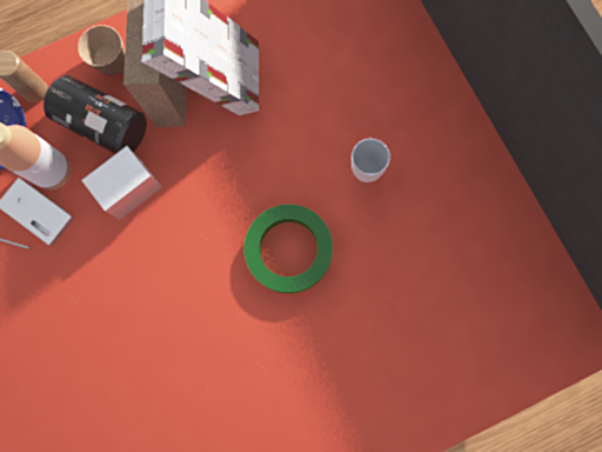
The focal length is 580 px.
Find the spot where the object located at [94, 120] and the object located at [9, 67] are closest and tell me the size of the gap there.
About 3.6 cm.
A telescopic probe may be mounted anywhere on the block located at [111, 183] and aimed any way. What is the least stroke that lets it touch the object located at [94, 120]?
About 0.5 cm.
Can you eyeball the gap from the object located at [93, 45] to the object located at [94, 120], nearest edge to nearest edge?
About 2.5 cm.
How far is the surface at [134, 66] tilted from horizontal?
About 0 degrees.
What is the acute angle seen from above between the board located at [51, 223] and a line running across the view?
About 35 degrees.
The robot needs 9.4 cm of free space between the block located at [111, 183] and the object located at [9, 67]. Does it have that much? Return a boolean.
True
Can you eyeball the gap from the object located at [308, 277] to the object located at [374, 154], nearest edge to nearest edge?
About 7.2 cm.
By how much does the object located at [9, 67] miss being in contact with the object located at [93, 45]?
About 6.7 cm.
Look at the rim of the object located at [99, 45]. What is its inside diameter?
About 5.8 cm.
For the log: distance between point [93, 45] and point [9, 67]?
About 12.2 cm.
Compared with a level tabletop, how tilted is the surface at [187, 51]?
About 62 degrees.
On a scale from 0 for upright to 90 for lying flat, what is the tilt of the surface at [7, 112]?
About 89 degrees.
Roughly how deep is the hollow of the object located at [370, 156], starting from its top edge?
About 6.0 cm.
